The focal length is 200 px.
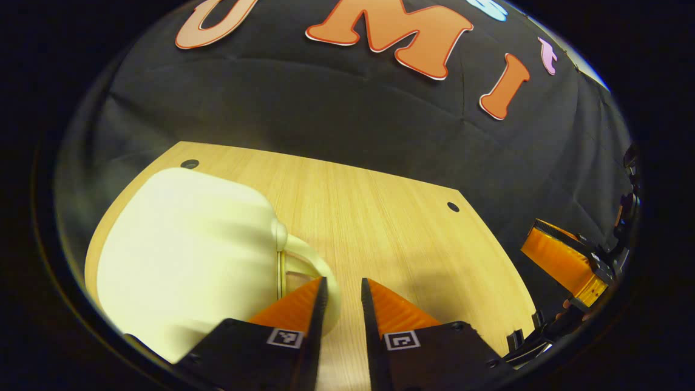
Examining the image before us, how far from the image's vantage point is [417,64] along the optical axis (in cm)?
39.5

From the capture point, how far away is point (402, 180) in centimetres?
70.9

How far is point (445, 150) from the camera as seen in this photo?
65.9 cm

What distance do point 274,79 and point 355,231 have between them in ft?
1.57

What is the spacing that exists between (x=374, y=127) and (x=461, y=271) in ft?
1.70

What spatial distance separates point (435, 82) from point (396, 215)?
473 millimetres

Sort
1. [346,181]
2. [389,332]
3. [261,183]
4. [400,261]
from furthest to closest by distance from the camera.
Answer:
[346,181]
[261,183]
[400,261]
[389,332]

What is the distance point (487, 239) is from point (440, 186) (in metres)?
0.33

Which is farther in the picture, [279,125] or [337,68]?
[279,125]

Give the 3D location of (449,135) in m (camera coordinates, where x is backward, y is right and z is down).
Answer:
(-0.605, 0.368, -0.246)

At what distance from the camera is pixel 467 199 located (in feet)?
2.36

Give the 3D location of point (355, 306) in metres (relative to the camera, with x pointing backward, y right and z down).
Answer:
(-0.268, 0.014, 0.203)

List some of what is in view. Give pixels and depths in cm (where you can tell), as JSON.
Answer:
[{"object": "cream suitcase", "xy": [190, 260]}, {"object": "counter", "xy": [385, 230], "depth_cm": 45.3}]

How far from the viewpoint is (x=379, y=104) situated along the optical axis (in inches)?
19.66

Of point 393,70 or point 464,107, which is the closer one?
point 393,70

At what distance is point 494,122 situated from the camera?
482 millimetres

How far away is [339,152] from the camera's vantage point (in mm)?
626

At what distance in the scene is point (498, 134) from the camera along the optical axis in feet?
1.64
